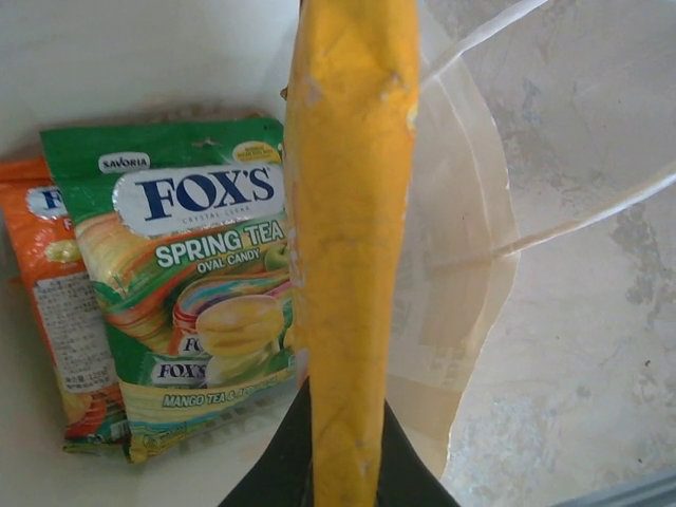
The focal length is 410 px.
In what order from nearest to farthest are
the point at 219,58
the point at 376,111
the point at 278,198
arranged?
the point at 376,111
the point at 219,58
the point at 278,198

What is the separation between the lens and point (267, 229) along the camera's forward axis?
9.21 inches

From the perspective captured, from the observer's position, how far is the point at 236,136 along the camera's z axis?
23.7cm

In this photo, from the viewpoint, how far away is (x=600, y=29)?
0.584 meters

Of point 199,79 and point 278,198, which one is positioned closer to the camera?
point 199,79

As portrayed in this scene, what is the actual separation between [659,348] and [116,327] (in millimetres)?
691

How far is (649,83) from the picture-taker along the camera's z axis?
619 millimetres

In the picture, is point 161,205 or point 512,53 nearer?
point 161,205

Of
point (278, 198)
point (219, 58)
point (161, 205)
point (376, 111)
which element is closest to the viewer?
point (376, 111)

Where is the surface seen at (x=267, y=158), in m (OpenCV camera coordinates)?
(-0.039, -0.055, 0.245)

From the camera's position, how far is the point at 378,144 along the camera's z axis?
0.235 ft

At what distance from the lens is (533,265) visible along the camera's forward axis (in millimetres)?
498

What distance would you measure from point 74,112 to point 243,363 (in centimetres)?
14.6

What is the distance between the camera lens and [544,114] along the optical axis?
1.730ft

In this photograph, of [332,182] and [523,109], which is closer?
[332,182]

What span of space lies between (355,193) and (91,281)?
167mm

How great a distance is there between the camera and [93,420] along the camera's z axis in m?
0.205

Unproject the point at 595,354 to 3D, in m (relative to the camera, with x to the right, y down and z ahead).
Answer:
(0.338, 0.134, 0.527)

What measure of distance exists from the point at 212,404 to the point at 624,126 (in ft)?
2.179

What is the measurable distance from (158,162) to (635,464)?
675 mm

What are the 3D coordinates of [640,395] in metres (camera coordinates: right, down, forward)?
(0.418, 0.197, 0.555)

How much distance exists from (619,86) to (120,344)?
27.96 inches

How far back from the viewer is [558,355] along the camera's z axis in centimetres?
50.3
